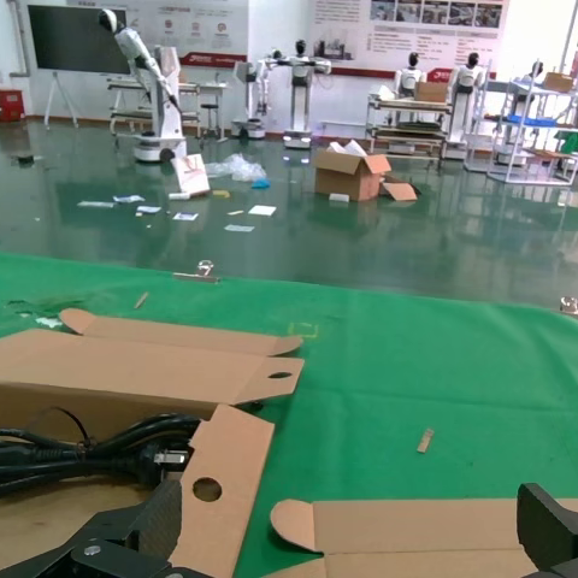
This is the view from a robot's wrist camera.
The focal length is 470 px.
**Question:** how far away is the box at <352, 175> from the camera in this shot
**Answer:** Around 160.2 inches.

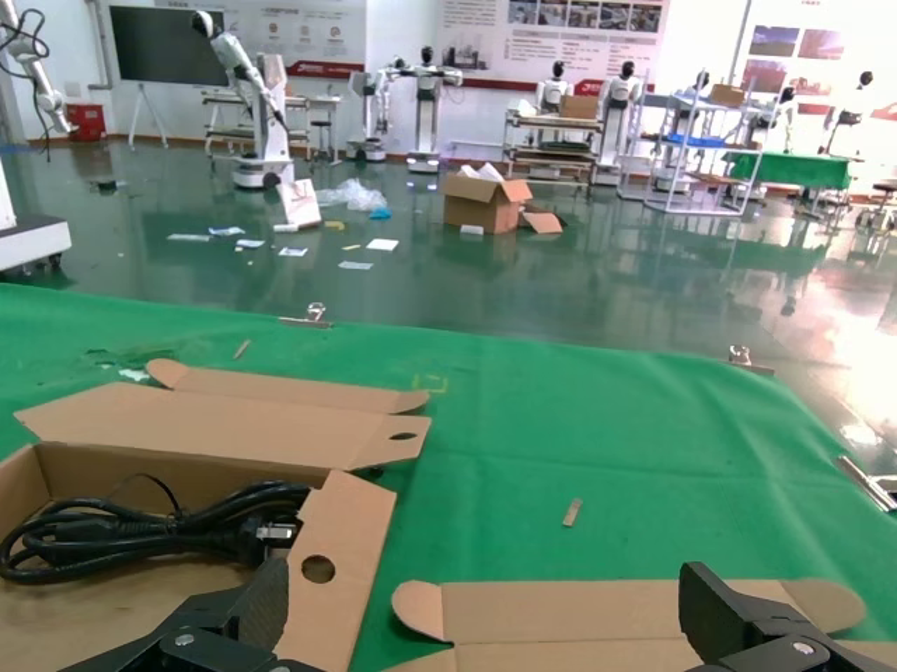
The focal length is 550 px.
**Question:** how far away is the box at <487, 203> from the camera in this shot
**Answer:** Around 160.2 inches.

